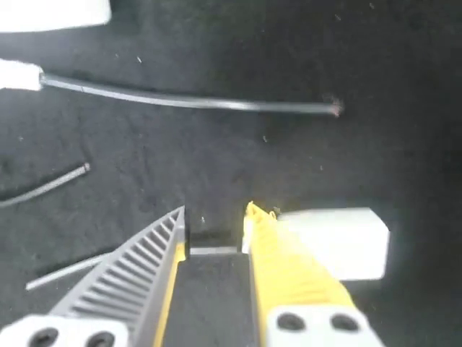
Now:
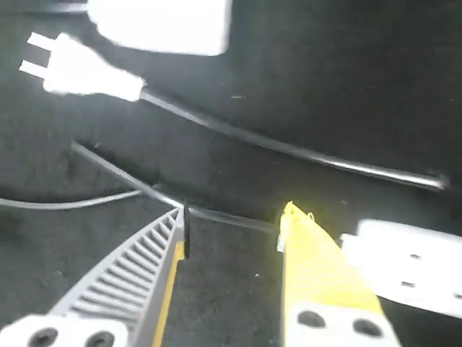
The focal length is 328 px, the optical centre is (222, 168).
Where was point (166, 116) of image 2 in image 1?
[75, 95]
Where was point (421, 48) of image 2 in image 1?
out of view
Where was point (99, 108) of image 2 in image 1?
[8, 103]
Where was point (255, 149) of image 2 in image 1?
[170, 109]
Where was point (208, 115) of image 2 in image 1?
[114, 86]
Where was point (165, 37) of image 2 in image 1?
[40, 21]
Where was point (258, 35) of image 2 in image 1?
out of view
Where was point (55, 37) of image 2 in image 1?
out of view
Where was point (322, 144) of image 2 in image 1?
[232, 90]
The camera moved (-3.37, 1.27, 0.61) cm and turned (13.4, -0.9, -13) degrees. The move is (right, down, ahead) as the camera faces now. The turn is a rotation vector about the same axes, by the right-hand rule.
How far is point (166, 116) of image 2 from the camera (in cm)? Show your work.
In image 1: (75, 95)
Lens distortion: small
Without the rotation = (75, 95) rotated by (-13.4, 0.9, 13) degrees = (97, 143)
Shift in x = 97 - 166 = -69 px
Pixels from centre = 97 - 222 = -125 px
Depth = (focal length * move right - pixels from centre * move ahead) / shift = (328 * (-3.37) - (-125) * 0.61) / (-69) = (-1105.36 - (-76.25)) / (-69) = -1029.11 / (-69) = 14.9 cm
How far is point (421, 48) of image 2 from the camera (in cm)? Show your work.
In image 1: out of view, so can't triangulate
Estimated depth ≈ 13.9 cm
